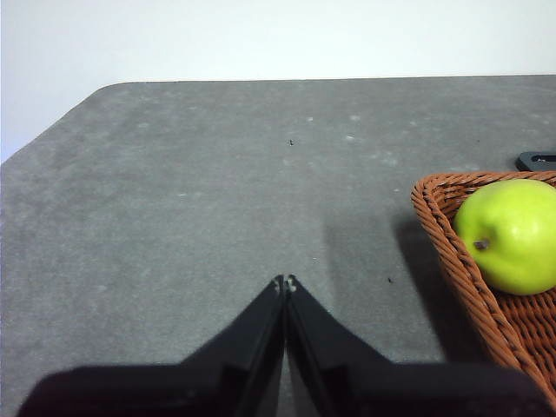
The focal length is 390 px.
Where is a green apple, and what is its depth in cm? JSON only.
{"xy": [505, 223], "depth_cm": 23.1}
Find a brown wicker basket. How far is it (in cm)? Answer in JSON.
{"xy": [519, 349], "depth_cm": 17.2}
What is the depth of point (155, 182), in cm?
42.8
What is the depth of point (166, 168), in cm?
45.2
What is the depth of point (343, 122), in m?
0.56
